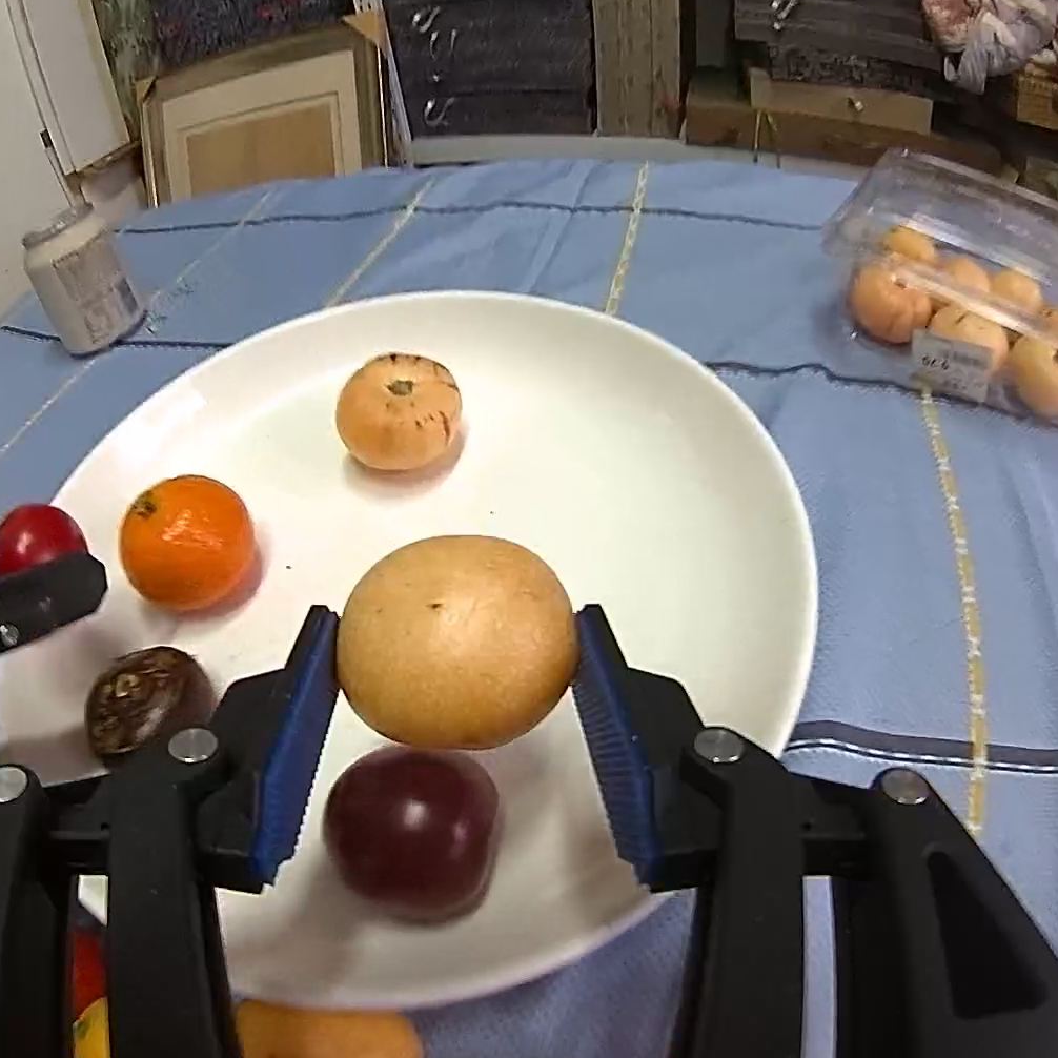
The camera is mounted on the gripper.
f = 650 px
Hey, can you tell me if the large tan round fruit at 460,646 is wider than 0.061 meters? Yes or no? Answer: No.
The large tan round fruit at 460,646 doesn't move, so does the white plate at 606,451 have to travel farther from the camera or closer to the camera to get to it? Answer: Closer.
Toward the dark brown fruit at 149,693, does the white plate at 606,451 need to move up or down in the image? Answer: Down.
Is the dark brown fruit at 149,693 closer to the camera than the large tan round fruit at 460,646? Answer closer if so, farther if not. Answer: Farther.
